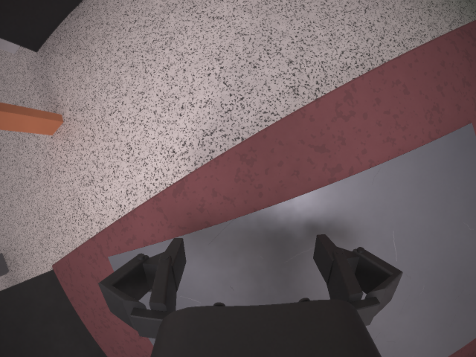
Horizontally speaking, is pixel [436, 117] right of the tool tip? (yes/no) yes
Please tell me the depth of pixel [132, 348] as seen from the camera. 241 mm
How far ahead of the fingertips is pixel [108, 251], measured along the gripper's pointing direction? 73 mm
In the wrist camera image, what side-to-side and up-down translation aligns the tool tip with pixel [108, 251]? 159 mm to the left and 59 mm down
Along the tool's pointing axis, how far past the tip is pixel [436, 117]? 37 mm
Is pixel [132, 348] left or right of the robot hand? left
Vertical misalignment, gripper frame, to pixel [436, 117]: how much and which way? 100 mm up
